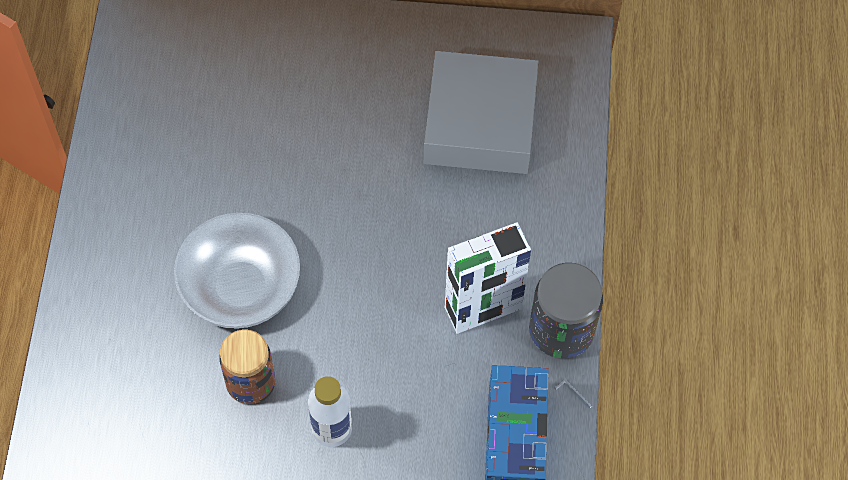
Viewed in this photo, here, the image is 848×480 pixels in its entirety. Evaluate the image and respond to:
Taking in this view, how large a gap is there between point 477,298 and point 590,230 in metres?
0.220

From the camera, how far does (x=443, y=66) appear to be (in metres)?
2.168

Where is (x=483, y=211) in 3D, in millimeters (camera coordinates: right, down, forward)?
(76, -37, 2137)

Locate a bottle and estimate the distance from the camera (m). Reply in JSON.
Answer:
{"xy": [330, 412], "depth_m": 1.904}

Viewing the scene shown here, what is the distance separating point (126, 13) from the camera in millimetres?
2264

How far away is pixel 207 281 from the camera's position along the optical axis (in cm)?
208.3

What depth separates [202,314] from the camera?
2.039 metres

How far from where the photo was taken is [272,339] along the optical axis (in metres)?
2.055

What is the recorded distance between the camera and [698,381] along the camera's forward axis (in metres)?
2.925

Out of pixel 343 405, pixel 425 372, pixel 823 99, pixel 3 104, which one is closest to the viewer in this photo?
pixel 343 405

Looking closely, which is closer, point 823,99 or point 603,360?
point 603,360

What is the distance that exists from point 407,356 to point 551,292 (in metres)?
0.209

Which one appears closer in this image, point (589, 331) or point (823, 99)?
point (589, 331)

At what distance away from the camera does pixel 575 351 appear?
2027 mm

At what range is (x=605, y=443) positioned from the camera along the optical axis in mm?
2873

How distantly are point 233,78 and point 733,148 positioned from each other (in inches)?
48.82

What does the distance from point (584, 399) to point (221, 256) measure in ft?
1.602

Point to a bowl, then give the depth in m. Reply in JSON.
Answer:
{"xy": [237, 270], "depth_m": 2.091}

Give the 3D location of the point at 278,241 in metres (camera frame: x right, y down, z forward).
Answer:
(-0.182, 0.002, 2.083)
